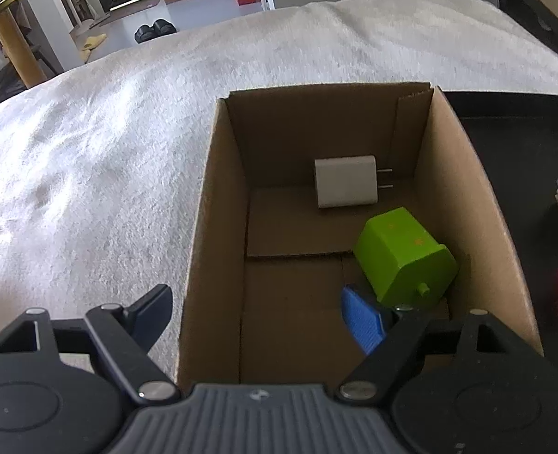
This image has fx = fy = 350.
how far away is the white charger near 347,181 from the camera in this shot

About 24.7cm from the camera.

i need the depth for the box near 216,224

Somewhere near 18.5cm.

How much distance separates the camera from the green block near 405,263?

That's 17.6cm.

Figure out whether the surface at 196,375 or the surface at 361,253 is nearer the camera.

Closer: the surface at 196,375

In this picture, how far from the camera is the surface at 300,308?

I'd say 22.5cm.

Looking at this photo, what's the depth of the surface at 300,50?

Roughly 46.9cm.

Give me the depth of the surface at 324,268.

Around 24.0cm.

i need the depth for the surface at 101,285

I'd estimate 26.3cm.

